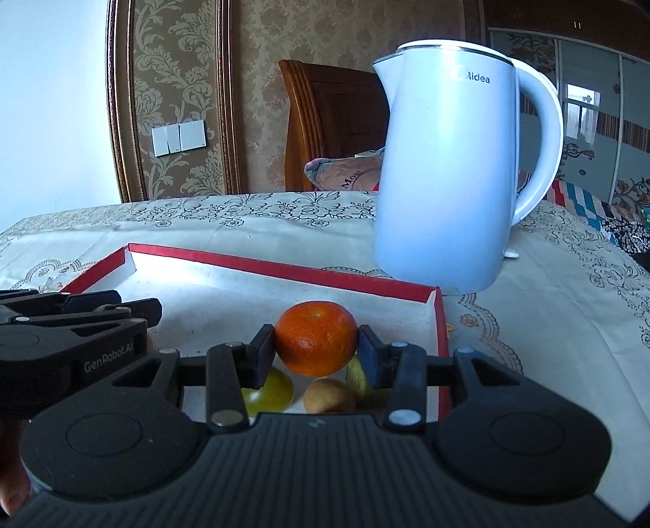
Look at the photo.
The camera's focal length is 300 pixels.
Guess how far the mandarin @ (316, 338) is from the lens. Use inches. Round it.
5 inches.

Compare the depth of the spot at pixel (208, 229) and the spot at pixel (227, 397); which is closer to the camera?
The spot at pixel (227, 397).

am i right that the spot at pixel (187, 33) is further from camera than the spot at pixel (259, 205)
Yes.

